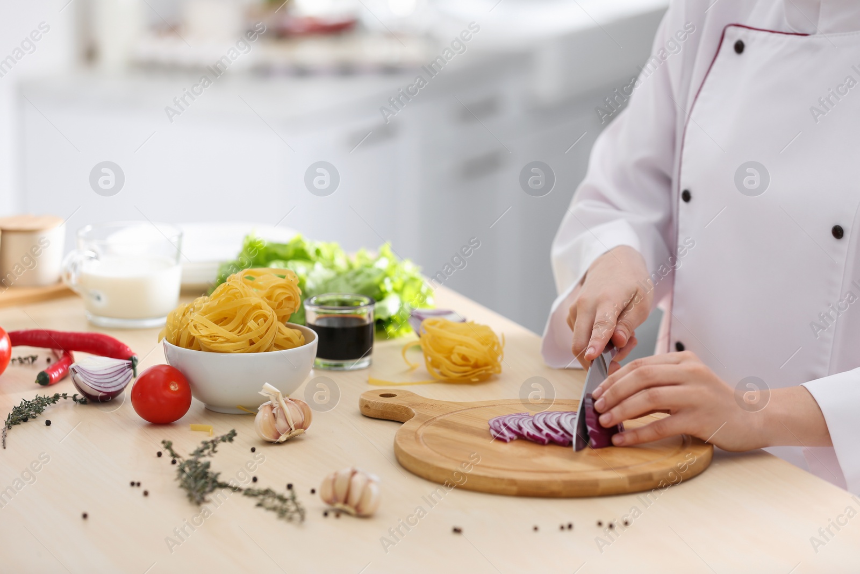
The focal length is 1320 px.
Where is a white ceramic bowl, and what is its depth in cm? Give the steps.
Position in the image: (243, 373)
Edge pixels: (186, 378), (313, 364)
Size in the image = √((313 − 186)² + (378 − 364)²) = 128 px
Actual size ≈ 11.5 cm
Distance = focal length × actual size / size in the image = 1320 × 11.5 / 128 = 118.6 cm
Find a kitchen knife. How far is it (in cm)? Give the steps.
Position in the image: (587, 398)
Edge pixels: (576, 451), (607, 345)
Size in the image = √((607 − 576)² + (451 − 345)²) = 110 px
Actual size ≈ 9.7 cm
Distance = focal length × actual size / size in the image = 1320 × 9.7 / 110 = 116.4 cm
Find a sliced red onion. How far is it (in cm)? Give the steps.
Position in the image: (536, 427)
Edge pixels: (489, 427), (610, 440)
Size in the image = √((610 − 489)² + (440 − 427)²) = 122 px
Actual size ≈ 10.4 cm
Distance = focal length × actual size / size in the image = 1320 × 10.4 / 122 = 112.5 cm
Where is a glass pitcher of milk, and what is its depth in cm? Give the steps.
Position in the image: (127, 272)
Edge pixels: (63, 277), (180, 268)
Size in the image = √((180 − 63)² + (277 − 268)²) = 117 px
Actual size ≈ 13.2 cm
Distance = focal length × actual size / size in the image = 1320 × 13.2 / 117 = 148.9 cm
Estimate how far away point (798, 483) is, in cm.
107.7
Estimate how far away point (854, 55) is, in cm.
128.8
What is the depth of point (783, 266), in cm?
131.7
